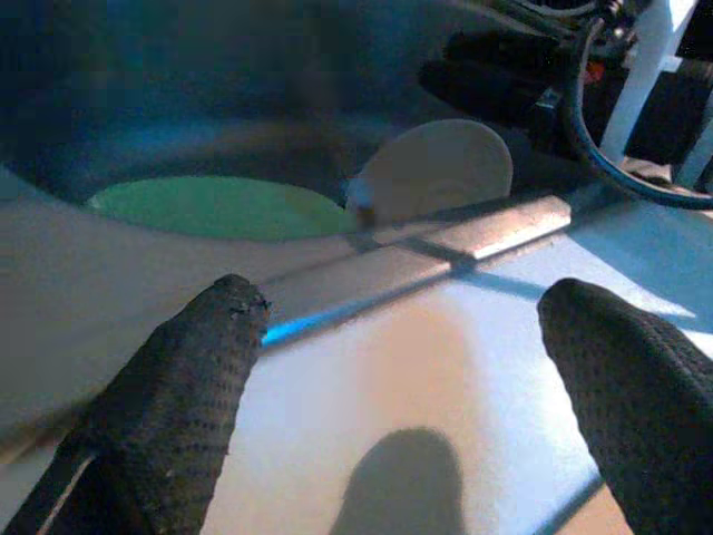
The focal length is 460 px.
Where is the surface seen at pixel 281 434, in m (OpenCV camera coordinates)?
(-0.019, 0.039, 0.106)

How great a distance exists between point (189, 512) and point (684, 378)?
0.072 metres

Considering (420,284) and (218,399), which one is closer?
(218,399)

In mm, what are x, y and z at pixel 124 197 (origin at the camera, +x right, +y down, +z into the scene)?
(-211, -65, 395)

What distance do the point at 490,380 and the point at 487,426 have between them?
1.5 centimetres

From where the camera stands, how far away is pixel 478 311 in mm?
147

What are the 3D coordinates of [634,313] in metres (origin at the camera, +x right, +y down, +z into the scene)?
(0.047, 0.007, 0.077)

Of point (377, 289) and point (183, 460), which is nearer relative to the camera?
point (183, 460)

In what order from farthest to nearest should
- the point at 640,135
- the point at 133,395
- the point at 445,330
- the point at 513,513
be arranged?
1. the point at 640,135
2. the point at 445,330
3. the point at 513,513
4. the point at 133,395

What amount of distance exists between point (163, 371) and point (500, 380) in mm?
98

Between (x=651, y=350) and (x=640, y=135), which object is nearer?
(x=651, y=350)

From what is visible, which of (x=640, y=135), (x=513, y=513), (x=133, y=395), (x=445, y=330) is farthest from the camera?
(x=640, y=135)

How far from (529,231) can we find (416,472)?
11.2 centimetres

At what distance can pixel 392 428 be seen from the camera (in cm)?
11.4

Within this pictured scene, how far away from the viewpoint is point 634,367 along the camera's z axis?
69mm

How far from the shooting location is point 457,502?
0.105m

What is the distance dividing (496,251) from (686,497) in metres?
0.116

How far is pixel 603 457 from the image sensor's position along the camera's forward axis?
75 mm

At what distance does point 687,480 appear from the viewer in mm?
58

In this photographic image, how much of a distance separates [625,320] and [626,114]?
0.145 meters

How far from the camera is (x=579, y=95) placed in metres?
0.169

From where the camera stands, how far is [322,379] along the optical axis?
0.118 m

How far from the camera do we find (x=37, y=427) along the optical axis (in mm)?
98
